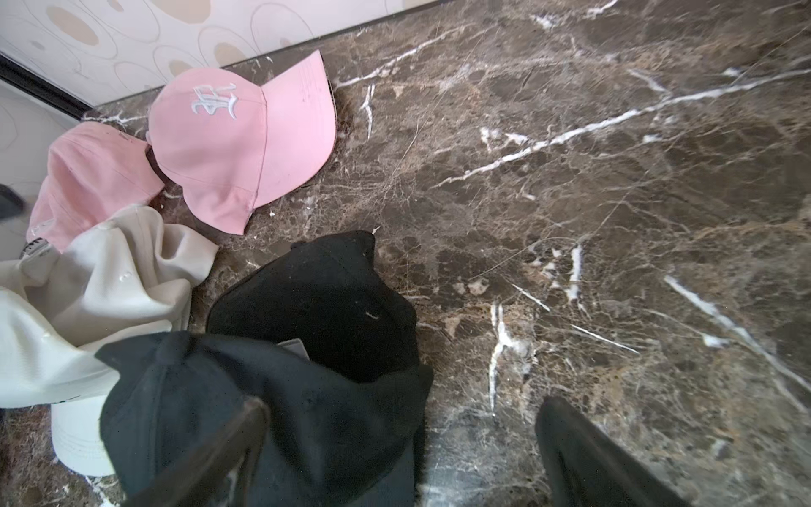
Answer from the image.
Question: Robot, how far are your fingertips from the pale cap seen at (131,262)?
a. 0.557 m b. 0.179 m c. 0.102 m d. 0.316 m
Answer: d

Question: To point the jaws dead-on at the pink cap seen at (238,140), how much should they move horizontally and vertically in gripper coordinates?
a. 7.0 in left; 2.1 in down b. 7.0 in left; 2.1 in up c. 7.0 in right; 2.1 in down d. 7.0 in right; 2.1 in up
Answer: b

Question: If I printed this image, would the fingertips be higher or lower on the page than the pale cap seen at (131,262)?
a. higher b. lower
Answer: b

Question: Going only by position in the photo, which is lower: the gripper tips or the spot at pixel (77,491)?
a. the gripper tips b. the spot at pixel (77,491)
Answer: b

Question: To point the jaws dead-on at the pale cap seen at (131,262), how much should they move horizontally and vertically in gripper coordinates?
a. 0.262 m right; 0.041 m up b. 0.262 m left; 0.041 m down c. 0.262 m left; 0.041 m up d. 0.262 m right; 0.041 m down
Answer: b

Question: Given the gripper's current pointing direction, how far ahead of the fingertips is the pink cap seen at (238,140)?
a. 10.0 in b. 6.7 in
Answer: a

